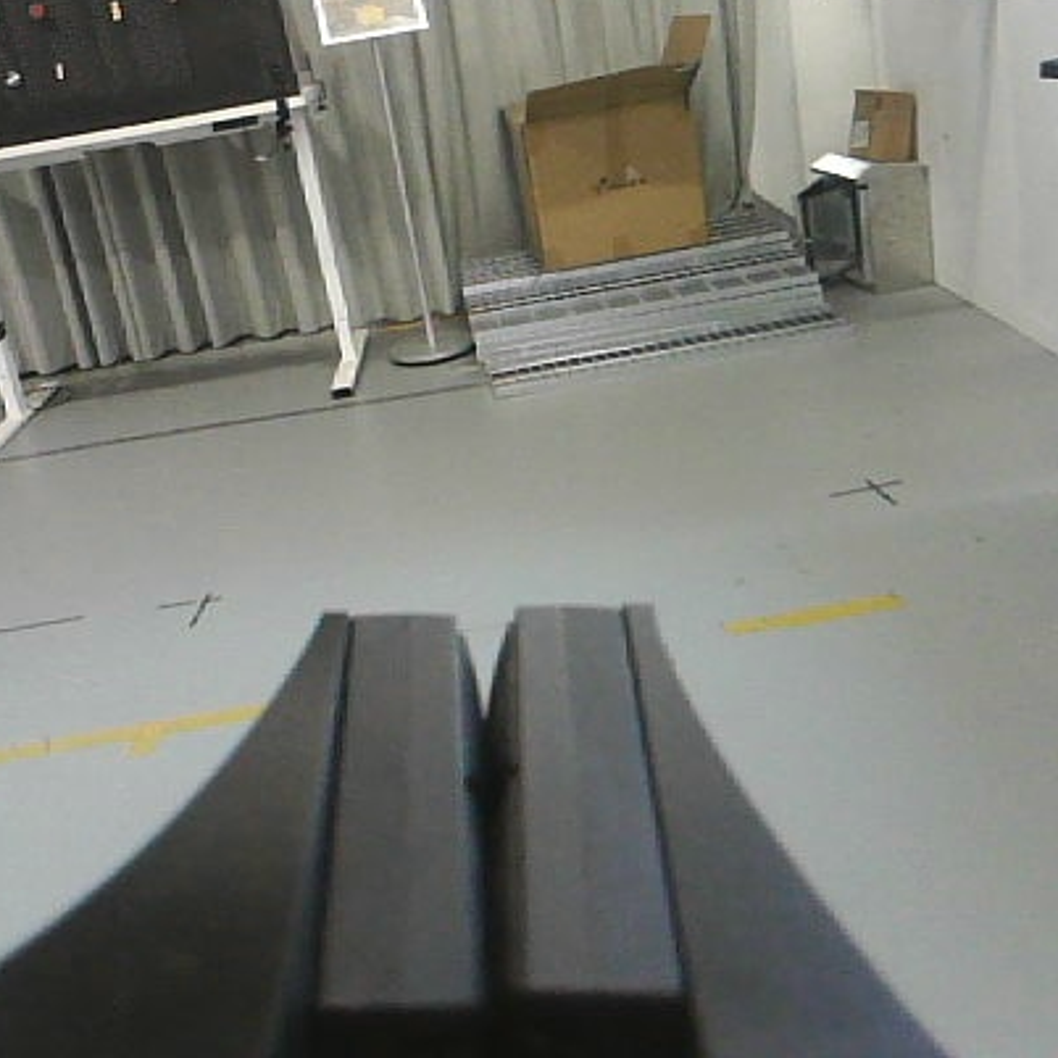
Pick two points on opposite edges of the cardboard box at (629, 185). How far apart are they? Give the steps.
Physical size ≈ 53.2 cm
Endpoints: (609, 74), (642, 253)
Size in the image = √((642 - 609)² + (253 - 74)²) = 182 px
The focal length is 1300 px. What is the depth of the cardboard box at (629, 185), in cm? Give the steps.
Distance from the camera = focal length · physical size / size in the image = 1300 · 53.2 / 182 = 380.0 cm
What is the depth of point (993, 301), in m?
3.396
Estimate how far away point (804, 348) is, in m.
3.388
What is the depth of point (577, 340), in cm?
357.9
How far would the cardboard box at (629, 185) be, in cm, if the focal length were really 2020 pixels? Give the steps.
Distance from the camera = focal length · physical size / size in the image = 2020 · 53.2 / 182 = 590.5 cm
